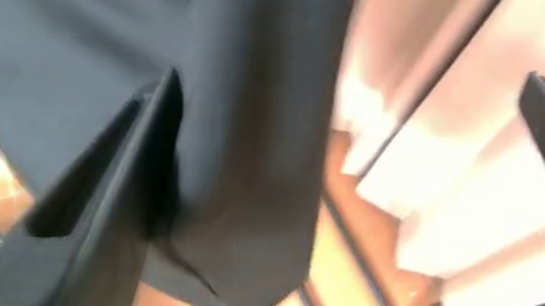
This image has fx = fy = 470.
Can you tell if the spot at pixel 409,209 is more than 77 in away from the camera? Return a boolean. False
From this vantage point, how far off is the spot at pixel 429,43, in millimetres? 794 mm
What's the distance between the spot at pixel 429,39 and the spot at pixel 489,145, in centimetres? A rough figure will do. 22 cm
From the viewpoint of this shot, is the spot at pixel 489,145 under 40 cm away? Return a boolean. False
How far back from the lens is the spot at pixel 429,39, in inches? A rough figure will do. 31 in
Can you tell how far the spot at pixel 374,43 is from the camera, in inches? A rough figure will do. 38 in
